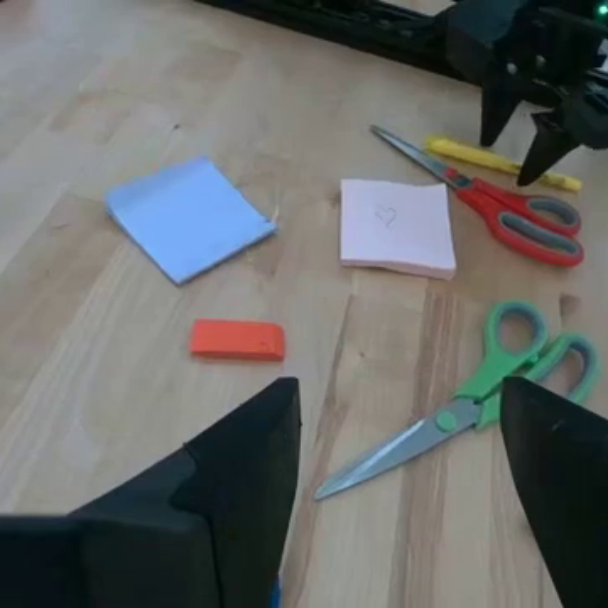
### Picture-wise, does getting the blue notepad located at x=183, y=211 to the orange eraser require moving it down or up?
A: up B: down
B: down

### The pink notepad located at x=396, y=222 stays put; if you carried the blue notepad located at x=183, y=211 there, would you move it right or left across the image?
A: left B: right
B: right

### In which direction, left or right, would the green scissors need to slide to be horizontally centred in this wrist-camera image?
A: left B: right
A: left

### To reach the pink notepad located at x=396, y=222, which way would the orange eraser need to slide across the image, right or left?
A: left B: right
B: right

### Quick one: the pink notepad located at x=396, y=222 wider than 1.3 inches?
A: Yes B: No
A: Yes

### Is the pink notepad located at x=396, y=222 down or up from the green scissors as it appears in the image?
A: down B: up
B: up

